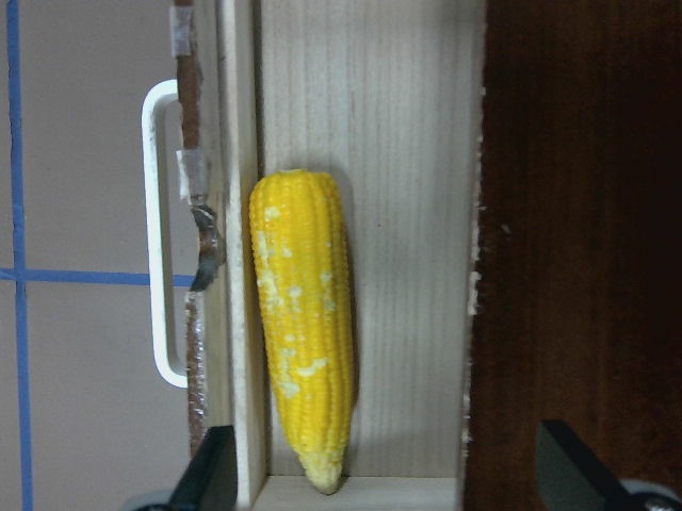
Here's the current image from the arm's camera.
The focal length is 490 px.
Query: Relative to the gripper's current aim, how far over and up or down is the corn @ x=296, y=215? In cm, please.
Result: 3.6 cm to the left, 6.9 cm up
Query: how far forward along the gripper's axis is the corn @ x=296, y=215 relative to the finger tips
In cm, please.
Result: 9.6 cm
